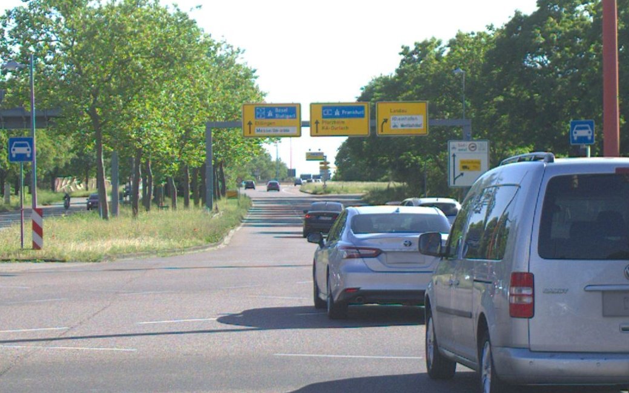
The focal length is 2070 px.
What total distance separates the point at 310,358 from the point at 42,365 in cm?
265

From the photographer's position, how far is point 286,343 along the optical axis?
2198 cm

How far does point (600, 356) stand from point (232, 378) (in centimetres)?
505

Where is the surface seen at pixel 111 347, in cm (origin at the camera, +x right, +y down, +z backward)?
(-207, 153, -2099)

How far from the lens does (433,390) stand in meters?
16.8

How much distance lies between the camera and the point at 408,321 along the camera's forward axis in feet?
84.9

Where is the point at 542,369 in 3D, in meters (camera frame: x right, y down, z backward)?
(1.48, 1.11, -13.50)

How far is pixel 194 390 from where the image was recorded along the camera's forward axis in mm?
16587

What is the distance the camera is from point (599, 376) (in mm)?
13418

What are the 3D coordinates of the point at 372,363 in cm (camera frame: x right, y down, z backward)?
(54, 155, -1940)

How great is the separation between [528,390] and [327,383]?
11.5ft

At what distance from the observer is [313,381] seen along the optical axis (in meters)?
17.7

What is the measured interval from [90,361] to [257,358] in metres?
1.62

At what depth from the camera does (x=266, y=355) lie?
20168 millimetres

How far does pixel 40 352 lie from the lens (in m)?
20.4

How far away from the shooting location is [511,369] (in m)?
14.6
